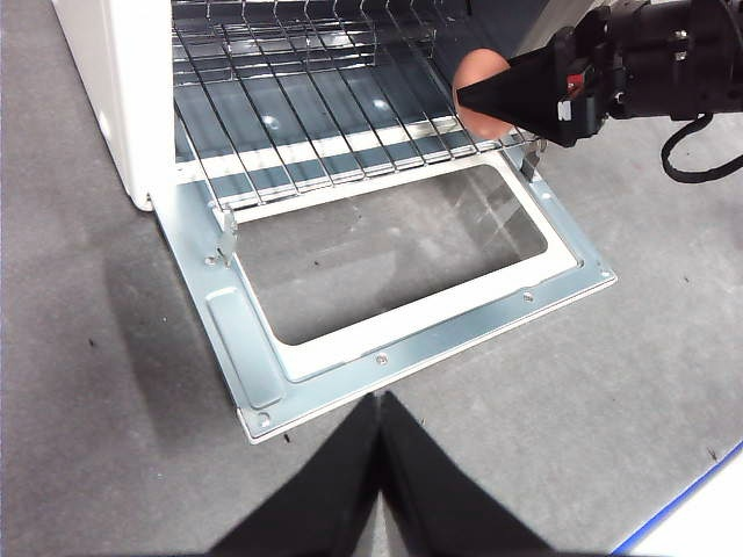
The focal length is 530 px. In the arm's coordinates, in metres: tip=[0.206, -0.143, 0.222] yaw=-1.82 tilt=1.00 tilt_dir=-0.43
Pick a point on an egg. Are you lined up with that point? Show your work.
Egg: pixel (481, 66)
Where the gripper would land if lowered straight down: (280, 549)
Error right in the image: about 0.089 m
Error up in the image: about 0.274 m
Image right, in the arm's axes = (cos(yaw), sin(yaw)) = (cos(-1.82), sin(-1.82)) = (-0.247, -0.969)
Image up, in the arm's axes = (-sin(yaw), cos(yaw)) = (0.969, -0.247)
Move = error right * image right + error up * image up = 0.089 * (-0.247, -0.969) + 0.274 * (0.969, -0.247) = (0.244, -0.154) m
New position = tip + move = (0.206, -0.143) + (0.244, -0.154) = (0.450, -0.297) m
Length of the move = sqrt(0.244^2 + (-0.154)^2) = 0.289 m
Lined up (within 0.02 m)? 0.289 >= 0.02, so no
